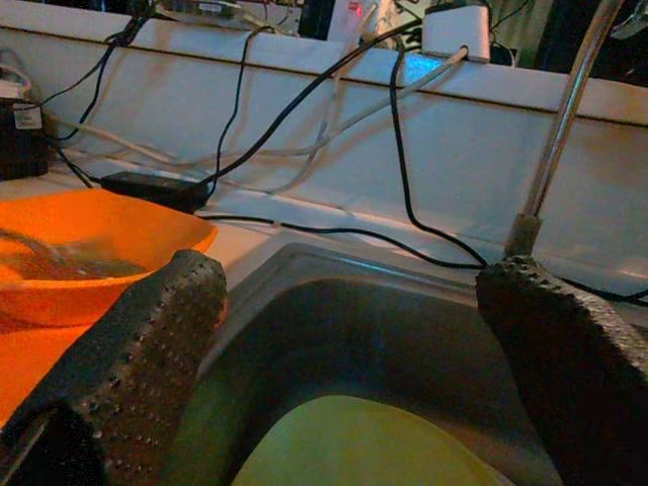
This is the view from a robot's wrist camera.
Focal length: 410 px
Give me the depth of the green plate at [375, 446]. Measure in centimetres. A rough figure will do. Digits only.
35
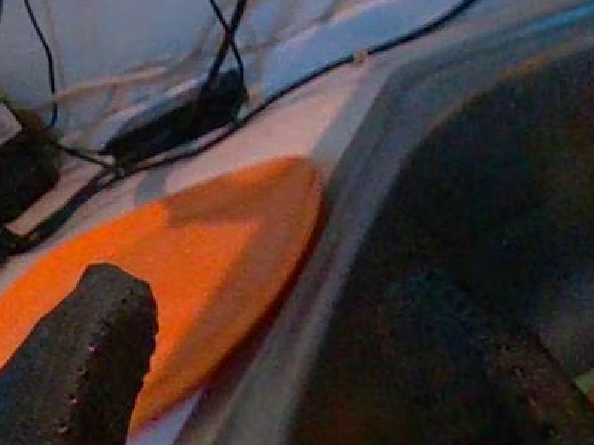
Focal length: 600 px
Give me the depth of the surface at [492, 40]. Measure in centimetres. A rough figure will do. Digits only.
38
